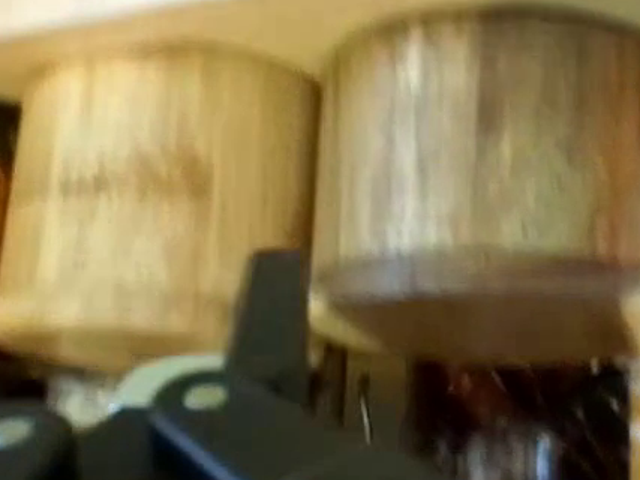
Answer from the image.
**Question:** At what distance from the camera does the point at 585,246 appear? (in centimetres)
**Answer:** 23.2 centimetres

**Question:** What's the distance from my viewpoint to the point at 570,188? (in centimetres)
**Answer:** 23.4 centimetres

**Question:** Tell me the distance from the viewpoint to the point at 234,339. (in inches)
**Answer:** 5.2 inches

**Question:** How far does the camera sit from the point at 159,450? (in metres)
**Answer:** 0.114 metres

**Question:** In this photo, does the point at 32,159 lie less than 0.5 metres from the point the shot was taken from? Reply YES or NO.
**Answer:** YES

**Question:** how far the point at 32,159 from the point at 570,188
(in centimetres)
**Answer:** 13.5 centimetres

